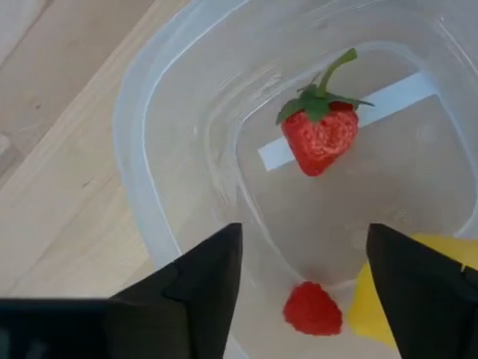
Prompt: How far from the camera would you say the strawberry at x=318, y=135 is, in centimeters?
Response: 13cm

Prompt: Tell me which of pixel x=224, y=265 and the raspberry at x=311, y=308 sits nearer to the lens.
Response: pixel x=224, y=265

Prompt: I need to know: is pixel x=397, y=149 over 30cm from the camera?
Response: no

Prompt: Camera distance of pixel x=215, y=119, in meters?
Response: 0.17m

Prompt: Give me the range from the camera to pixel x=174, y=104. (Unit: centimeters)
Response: 18cm

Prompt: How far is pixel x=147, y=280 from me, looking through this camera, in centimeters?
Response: 7cm

